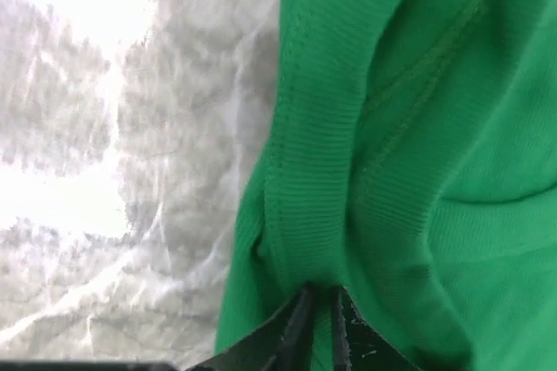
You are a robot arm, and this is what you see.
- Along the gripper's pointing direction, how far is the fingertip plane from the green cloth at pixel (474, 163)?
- Still 38 mm.
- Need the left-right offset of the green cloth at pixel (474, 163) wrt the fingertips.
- It's 54 mm to the right.
